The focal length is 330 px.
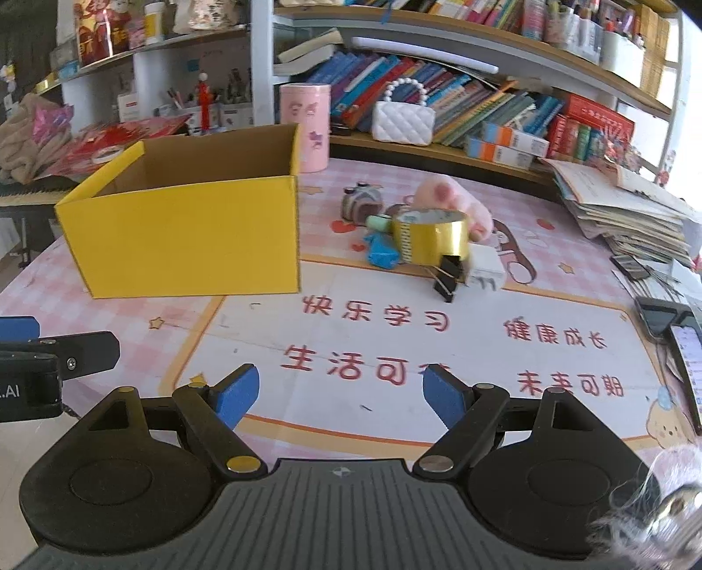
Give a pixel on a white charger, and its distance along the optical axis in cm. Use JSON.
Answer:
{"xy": [485, 265], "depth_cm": 31.8}

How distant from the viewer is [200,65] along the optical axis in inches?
30.79

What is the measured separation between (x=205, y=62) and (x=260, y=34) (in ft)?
1.46

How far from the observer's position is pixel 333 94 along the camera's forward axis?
0.62m

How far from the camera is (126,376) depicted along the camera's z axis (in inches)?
8.74

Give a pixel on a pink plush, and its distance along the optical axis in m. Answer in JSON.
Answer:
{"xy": [452, 197], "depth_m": 0.356}

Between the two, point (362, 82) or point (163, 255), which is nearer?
point (163, 255)

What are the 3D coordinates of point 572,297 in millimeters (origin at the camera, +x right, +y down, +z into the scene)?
(286, 8, 329)

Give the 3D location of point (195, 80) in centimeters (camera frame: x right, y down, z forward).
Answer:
(-46.0, -67.1, 80.8)

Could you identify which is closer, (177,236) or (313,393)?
(313,393)

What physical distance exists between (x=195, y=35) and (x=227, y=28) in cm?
9.5

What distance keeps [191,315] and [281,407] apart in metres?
0.13

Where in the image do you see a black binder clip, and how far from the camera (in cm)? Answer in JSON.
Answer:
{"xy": [449, 276], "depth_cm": 29.8}

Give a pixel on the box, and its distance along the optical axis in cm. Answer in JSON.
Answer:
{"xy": [184, 236], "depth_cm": 25.6}

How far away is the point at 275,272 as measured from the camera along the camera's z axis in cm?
29.2

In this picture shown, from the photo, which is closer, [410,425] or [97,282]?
[410,425]

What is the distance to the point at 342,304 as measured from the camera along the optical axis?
30.2 cm

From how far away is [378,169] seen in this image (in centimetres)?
59.4

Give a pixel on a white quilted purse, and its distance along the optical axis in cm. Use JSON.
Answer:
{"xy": [403, 120], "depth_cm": 57.8}

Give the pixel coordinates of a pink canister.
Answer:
[307, 126]

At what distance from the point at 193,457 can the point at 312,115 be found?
0.55 metres

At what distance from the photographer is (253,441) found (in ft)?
0.65

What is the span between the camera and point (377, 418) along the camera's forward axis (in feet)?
0.71
